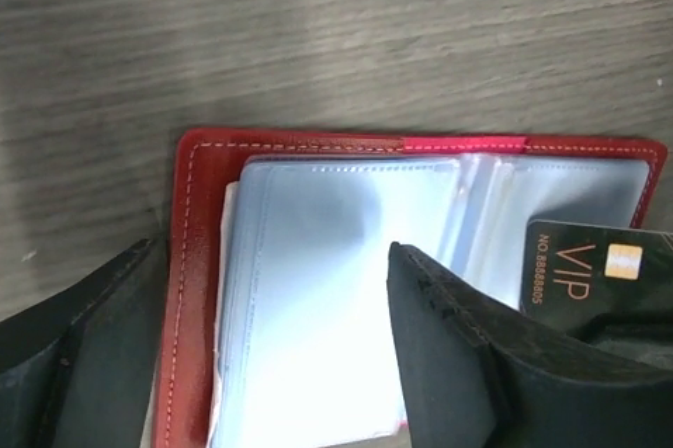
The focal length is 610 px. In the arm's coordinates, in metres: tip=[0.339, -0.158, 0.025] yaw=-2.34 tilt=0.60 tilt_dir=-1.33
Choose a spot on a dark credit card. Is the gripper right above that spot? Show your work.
Dark credit card: at (606, 273)
Spot straight below the gripper: (264, 244)
Error right in the picture: about 0.106 m
Error up in the picture: about -0.023 m
Picture right, in the arm's axes = (cos(yaw), sin(yaw)) = (cos(-2.34), sin(-2.34)) = (-0.696, -0.718)
Picture up, in the arm's axes = (-sin(yaw), cos(yaw)) = (0.718, -0.696)
Move = error right * picture right + error up * picture up = 0.106 * (-0.696, -0.718) + (-0.023) * (0.718, -0.696) = (-0.090, -0.060) m
Goal = tip + move = (0.339, -0.158) + (-0.090, -0.060) = (0.249, -0.218) m
Distance to move = sqrt((-0.090)^2 + (-0.060)^2) = 0.108 m
Lined up (within 0.02 m)? 0.108 >= 0.02, so no
